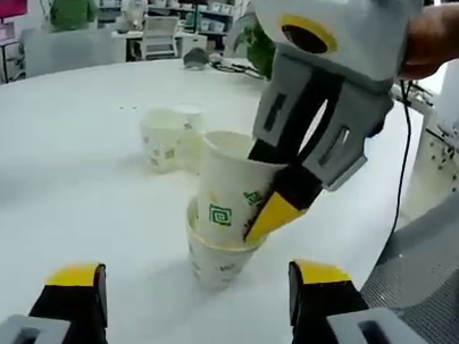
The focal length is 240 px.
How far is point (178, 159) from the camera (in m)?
0.389
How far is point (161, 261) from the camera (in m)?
0.249
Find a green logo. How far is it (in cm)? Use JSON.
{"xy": [220, 216], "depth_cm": 17.0}
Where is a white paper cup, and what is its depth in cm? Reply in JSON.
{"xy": [233, 181], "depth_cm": 15.5}
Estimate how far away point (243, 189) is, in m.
0.156
